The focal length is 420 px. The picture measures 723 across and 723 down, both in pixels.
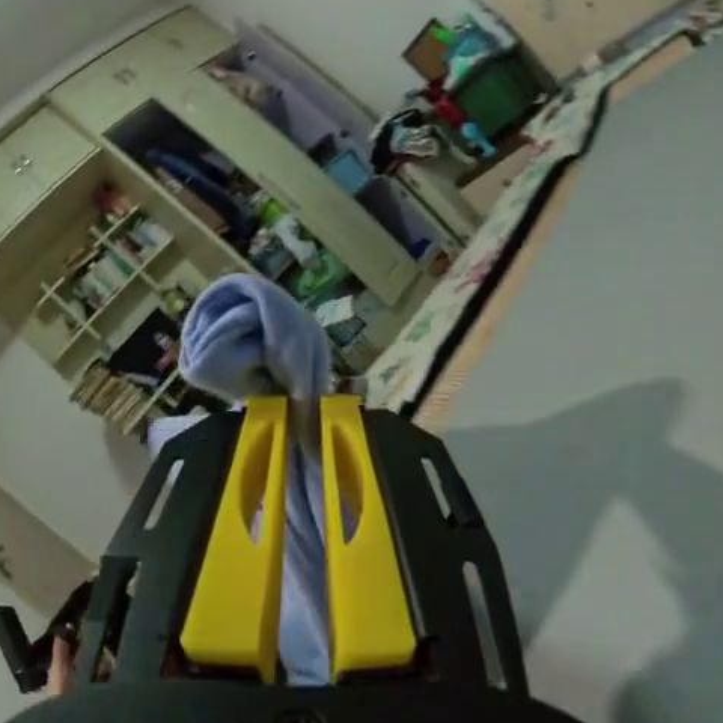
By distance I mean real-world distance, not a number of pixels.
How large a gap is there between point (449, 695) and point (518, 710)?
1.0cm

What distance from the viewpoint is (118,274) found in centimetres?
290.8

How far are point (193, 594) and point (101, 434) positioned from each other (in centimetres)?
329.4

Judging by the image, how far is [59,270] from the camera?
2.781m

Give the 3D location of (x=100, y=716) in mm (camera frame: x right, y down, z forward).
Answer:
(-33, 46, 35)

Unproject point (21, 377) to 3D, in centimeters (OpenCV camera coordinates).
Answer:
(-261.4, 6.9, 259.3)

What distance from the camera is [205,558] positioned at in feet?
0.220

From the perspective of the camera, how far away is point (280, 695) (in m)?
0.043

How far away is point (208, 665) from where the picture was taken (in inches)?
2.02

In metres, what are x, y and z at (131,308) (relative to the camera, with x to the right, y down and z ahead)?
(-1.762, -0.444, 2.945)

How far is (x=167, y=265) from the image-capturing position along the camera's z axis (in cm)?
305.4

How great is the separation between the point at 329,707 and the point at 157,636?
0.031m

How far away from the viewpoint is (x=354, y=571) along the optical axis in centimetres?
6.8

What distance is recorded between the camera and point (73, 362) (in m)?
2.758

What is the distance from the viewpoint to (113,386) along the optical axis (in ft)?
8.315

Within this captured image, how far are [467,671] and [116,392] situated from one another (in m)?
2.993
